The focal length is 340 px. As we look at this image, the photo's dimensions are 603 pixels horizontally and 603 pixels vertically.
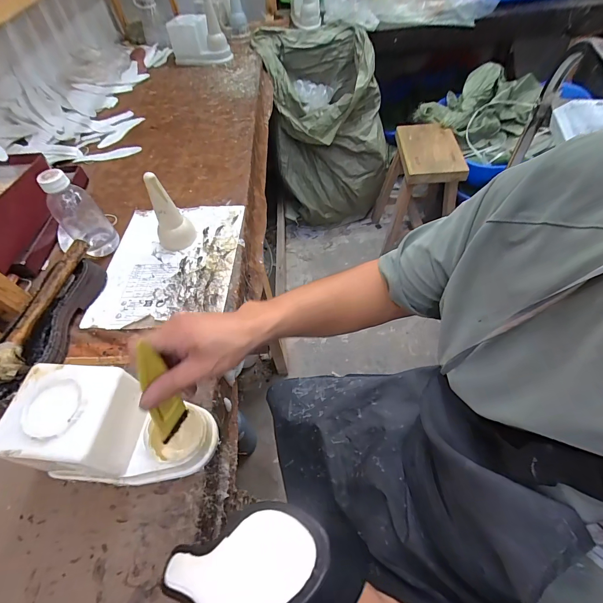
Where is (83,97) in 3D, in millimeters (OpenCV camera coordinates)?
(-663, -621, 1022)

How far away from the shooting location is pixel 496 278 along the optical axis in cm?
27.9

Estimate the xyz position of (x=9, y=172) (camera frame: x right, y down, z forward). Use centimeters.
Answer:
(-59.6, -26.4, 68.6)

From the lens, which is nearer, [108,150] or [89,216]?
[89,216]

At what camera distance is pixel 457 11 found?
1141 millimetres

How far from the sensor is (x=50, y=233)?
0.685 m

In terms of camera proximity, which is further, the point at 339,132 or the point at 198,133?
the point at 339,132

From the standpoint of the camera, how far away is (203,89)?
3.412ft

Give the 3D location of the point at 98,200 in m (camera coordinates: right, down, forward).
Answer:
(-0.451, -0.226, 0.747)

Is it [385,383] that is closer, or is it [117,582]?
[117,582]

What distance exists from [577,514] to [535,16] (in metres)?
1.693

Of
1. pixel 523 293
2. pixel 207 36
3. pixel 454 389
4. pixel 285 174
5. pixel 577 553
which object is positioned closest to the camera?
pixel 577 553

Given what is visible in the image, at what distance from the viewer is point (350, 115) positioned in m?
1.230

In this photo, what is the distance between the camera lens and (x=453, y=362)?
320mm

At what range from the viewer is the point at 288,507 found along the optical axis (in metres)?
0.249

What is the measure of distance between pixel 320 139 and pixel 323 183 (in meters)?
0.183

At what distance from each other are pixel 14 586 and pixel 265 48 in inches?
57.40

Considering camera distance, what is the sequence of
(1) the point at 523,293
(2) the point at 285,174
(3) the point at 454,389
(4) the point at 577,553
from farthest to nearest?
1. (2) the point at 285,174
2. (3) the point at 454,389
3. (1) the point at 523,293
4. (4) the point at 577,553

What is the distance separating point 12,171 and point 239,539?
82.6cm

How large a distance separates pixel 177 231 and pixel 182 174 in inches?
9.58

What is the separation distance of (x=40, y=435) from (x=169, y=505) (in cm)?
15.8

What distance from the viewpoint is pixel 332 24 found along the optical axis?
123.8 centimetres

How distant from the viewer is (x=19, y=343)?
18.86 inches
